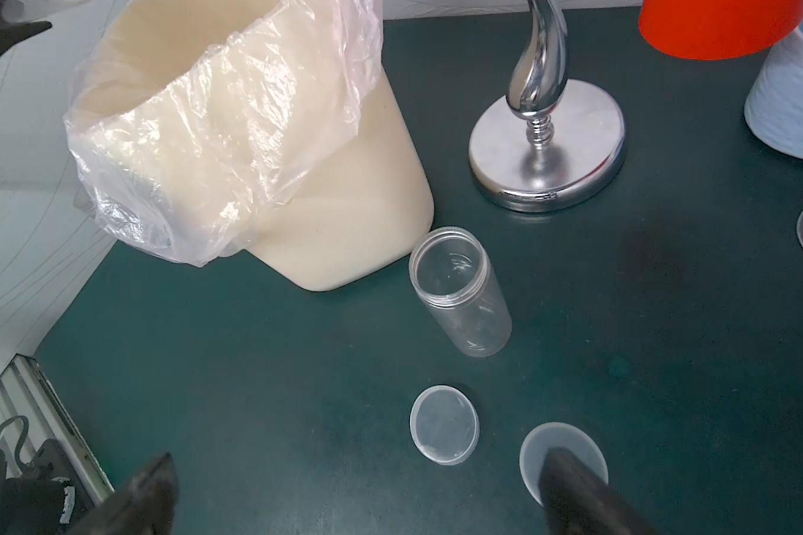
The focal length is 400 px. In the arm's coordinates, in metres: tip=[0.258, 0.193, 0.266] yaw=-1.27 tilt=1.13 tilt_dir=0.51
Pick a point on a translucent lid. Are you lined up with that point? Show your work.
Translucent lid: at (445, 422)
Spot straight below the gripper: (505, 530)
Error right in the picture ≈ -0.032 m
Error up in the picture ≈ 0.070 m
Picture right, in the arm's axes = (cos(yaw), sin(yaw)) = (cos(-1.27), sin(-1.27)) = (0.296, -0.955)
Picture up, in the arm's axes = (-sin(yaw), cos(yaw)) = (0.955, 0.296)
Move = error right · picture right + error up · picture up = -0.032 · (0.296, -0.955) + 0.070 · (0.955, 0.296) = (0.057, 0.051) m
New position = tip + move = (0.258, 0.193) + (0.057, 0.051) = (0.315, 0.244) m
Length of the move = √(0.057² + 0.051²) = 0.076 m
Lined up (within 0.02 m)? 0.076 ≥ 0.02, so no
